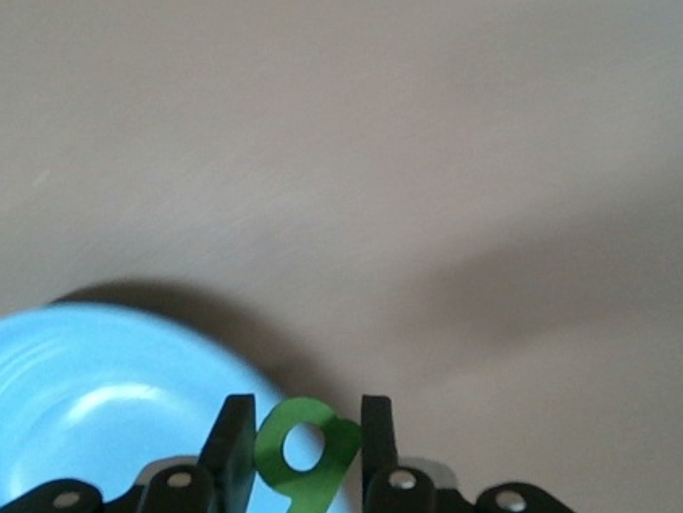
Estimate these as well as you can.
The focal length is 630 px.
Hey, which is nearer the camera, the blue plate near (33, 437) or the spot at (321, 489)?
spot at (321, 489)
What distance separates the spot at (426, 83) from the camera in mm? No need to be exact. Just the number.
219
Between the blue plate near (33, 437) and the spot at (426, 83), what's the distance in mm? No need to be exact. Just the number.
217
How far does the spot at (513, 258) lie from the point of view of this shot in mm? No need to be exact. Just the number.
224
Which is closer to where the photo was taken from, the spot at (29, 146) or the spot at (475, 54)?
spot at (475, 54)
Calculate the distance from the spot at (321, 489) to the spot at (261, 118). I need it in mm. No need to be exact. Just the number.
136
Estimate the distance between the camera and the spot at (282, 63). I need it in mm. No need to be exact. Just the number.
227
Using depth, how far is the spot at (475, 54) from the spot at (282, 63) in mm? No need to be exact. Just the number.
70
